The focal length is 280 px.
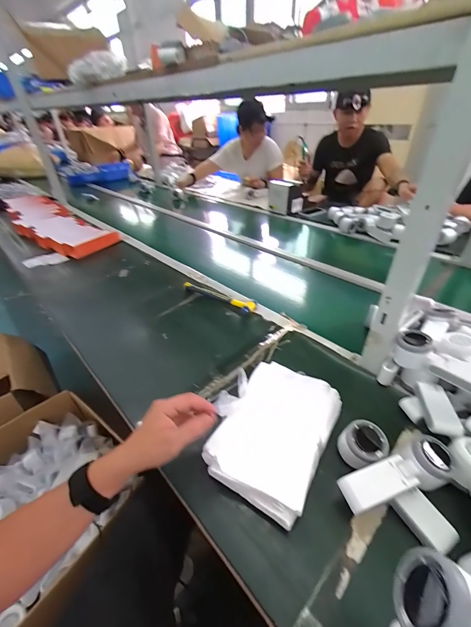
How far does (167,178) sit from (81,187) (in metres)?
0.666

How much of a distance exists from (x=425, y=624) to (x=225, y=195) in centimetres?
194.8

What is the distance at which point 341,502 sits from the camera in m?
0.395

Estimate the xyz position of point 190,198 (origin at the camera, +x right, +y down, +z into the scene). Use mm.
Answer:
(-310, -790, 1893)

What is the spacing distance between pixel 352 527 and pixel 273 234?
135.6cm

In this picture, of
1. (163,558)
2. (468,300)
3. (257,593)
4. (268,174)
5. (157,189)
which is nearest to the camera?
(257,593)

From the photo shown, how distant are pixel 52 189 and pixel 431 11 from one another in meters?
2.394

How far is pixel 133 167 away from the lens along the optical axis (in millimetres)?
2403

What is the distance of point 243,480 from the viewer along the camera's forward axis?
37.9 centimetres

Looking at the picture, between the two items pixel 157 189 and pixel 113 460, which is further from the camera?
pixel 157 189

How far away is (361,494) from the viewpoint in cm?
35.3

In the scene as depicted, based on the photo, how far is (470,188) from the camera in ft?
4.234

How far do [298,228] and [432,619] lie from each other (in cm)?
155.0

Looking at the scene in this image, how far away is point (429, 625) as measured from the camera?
181 mm

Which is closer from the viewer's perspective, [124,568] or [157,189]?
[124,568]

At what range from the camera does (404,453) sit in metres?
0.393

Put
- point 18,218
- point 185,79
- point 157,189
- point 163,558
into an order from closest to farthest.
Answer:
point 163,558, point 185,79, point 18,218, point 157,189

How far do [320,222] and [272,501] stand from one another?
1.270 meters

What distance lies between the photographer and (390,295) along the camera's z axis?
1.519 feet

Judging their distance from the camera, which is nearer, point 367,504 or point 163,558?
point 367,504

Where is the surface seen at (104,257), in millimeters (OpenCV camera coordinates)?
(-526, -224, 1108)

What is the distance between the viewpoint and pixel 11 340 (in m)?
1.255

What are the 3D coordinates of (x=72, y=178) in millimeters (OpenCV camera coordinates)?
(-1281, -1061, 2167)
